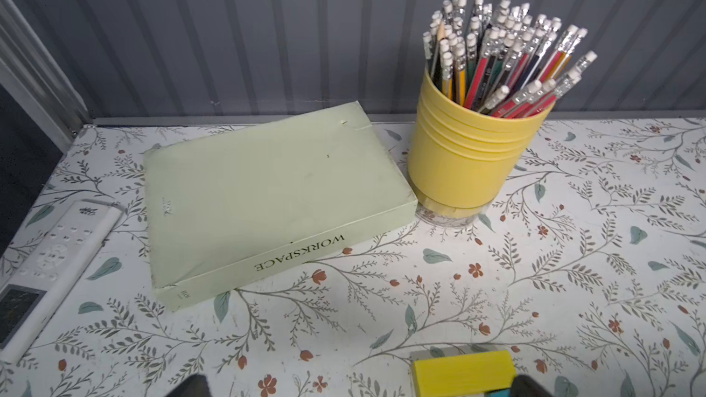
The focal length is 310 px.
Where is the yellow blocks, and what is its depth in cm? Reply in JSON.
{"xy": [462, 374], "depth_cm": 27.4}
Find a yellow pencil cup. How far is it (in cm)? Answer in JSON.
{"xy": [468, 160], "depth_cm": 28.5}
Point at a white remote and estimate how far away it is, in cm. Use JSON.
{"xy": [50, 267], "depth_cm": 30.7}
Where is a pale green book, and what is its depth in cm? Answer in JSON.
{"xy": [268, 204], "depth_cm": 33.4}
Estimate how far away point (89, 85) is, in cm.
45.1
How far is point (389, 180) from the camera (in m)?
0.359
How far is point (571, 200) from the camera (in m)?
0.410
